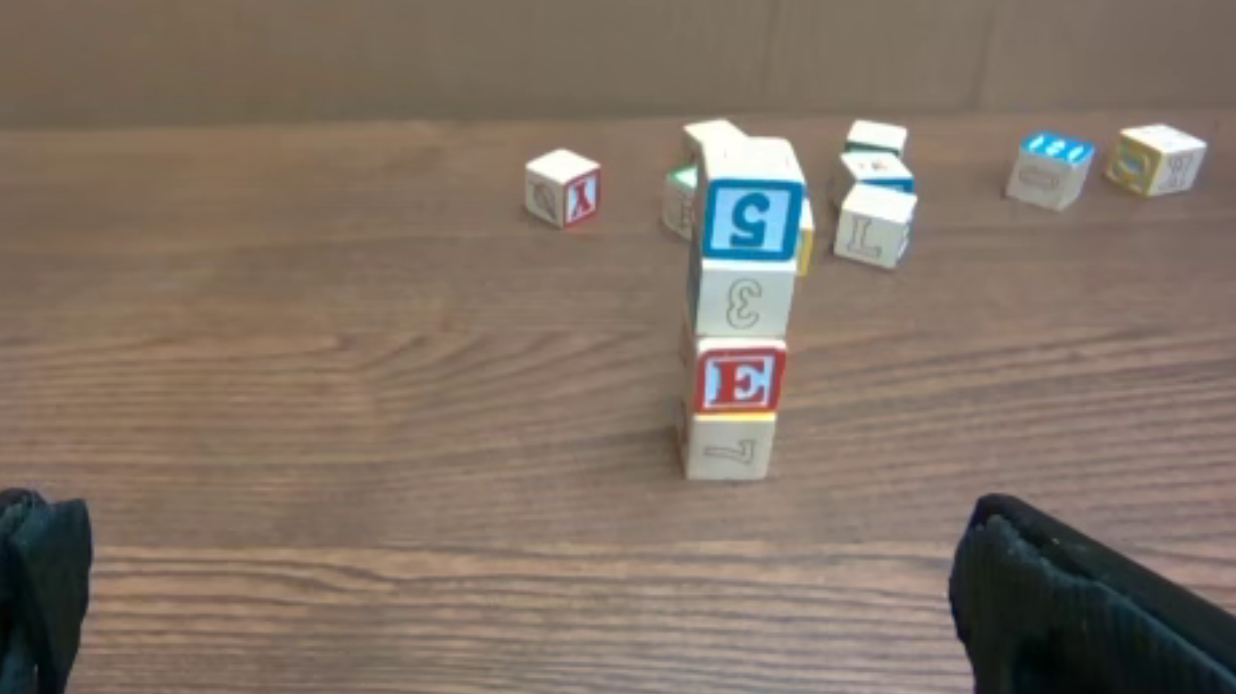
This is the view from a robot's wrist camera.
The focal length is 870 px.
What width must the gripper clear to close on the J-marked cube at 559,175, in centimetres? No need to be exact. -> About 4 centimetres, judging by the image.
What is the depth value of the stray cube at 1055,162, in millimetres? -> About 471 millimetres from the camera.
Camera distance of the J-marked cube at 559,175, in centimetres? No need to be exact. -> I'd estimate 47 centimetres.
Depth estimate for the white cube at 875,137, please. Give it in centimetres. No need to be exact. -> It's about 50 centimetres away.
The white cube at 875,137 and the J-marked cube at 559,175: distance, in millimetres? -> That's roughly 187 millimetres.
